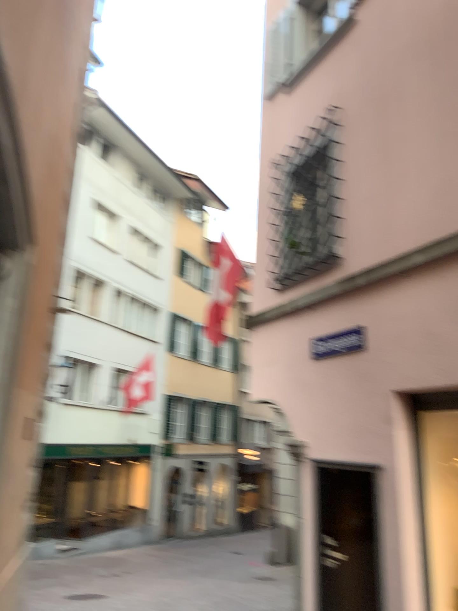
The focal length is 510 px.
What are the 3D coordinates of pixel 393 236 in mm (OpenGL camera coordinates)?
(1340, 552, -4176)

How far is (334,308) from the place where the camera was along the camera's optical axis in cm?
482

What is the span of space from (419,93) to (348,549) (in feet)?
12.3

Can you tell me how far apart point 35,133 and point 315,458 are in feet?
11.7

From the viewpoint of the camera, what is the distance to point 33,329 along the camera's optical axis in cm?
311

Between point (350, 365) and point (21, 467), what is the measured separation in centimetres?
273

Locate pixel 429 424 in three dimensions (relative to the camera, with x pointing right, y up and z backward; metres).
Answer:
(1.54, -0.93, -3.94)

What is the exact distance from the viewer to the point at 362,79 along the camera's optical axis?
4.92 m

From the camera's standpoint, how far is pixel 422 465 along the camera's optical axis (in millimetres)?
3975

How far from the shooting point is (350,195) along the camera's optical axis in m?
4.77

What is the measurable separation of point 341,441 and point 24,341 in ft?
9.22

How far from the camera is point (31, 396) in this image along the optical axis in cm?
330

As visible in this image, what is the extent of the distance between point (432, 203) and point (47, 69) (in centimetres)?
278

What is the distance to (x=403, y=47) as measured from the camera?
4.43 metres

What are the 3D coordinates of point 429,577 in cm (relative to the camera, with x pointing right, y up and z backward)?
(149, -204, -381)

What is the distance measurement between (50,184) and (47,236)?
12.3 inches

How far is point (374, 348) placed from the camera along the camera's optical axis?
4219mm

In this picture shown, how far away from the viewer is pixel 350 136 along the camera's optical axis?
4.94m
